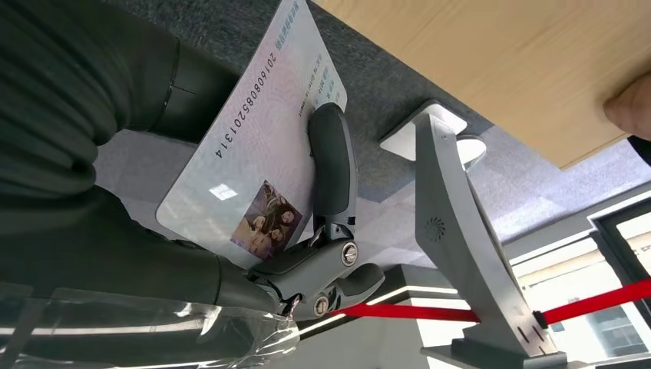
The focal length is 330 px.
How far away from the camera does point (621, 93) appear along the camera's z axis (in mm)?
376

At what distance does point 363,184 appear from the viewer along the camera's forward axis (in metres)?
1.95
